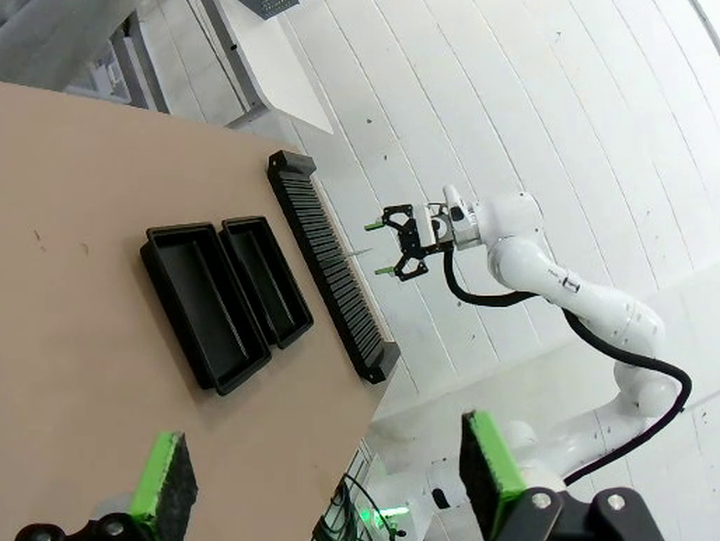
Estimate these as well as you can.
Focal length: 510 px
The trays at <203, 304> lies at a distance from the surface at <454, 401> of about 1.73 meters.
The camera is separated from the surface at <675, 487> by 1.92 meters.
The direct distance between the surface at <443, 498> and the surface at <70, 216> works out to 0.92 meters.
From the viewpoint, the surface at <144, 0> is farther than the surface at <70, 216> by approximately 1.93 meters.
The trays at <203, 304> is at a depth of 0.58 meters.
